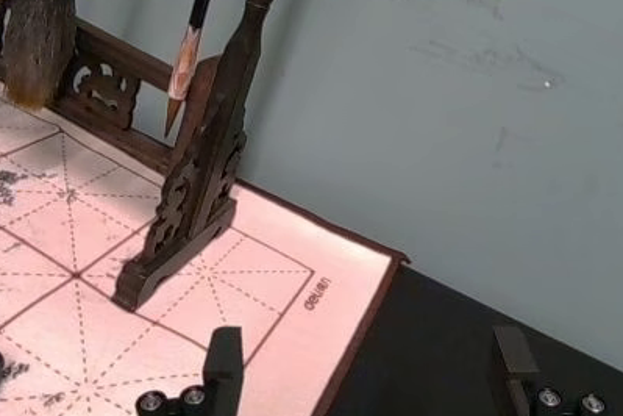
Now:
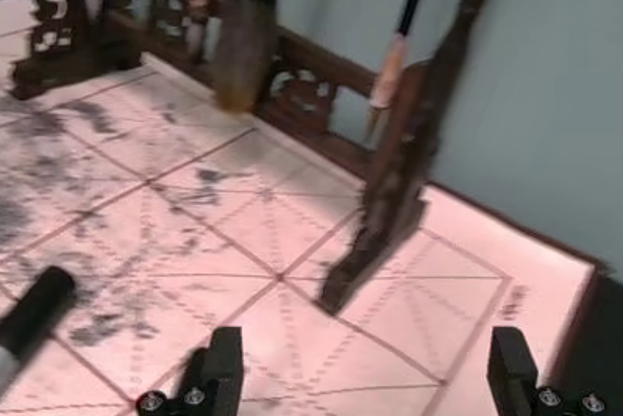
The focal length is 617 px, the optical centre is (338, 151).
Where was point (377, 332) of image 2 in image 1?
[175, 325]
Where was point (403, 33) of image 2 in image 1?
[196, 26]
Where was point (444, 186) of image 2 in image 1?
[254, 186]
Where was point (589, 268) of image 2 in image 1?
[391, 259]
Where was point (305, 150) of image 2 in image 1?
[116, 153]
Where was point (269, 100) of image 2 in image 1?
[68, 96]
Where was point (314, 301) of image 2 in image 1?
[111, 297]
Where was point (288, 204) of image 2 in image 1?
[92, 204]
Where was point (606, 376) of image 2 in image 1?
[398, 355]
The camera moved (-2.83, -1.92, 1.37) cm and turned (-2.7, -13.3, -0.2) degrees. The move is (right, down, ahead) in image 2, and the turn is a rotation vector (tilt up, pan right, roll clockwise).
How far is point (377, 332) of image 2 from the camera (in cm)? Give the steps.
Match in image 1: (175, 325)
Lens distortion: small
Without the rotation = (175, 325) rotated by (2.7, 13.3, 0.2) degrees = (322, 288)
Shift in x = 322 - 377 = -55 px
Pixels from centre = 322 - 338 = -16 px
Depth = (focal length * move right - pixels from centre * move ahead) / shift = (617 * (-2.83) - (-16) * 1.37) / (-55) = (-1746.11 - (-21.92)) / (-55) = -1724.19 / (-55) = 31.3 cm
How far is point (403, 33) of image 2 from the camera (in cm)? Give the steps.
Match in image 1: (196, 26)
Lens distortion: small
Without the rotation = (196, 26) rotated by (2.7, 13.3, 0.2) degrees = (341, -1)
Shift in x = 341 - 403 = -62 px
Pixels from centre = 341 - 338 = 3 px
Depth = (focal length * move right - pixels from centre * move ahead) / shift = (617 * (-2.83) - 3 * 1.37) / (-62) = (-1746.11 - 4.11) / (-62) = -1750.22 / (-62) = 28.2 cm
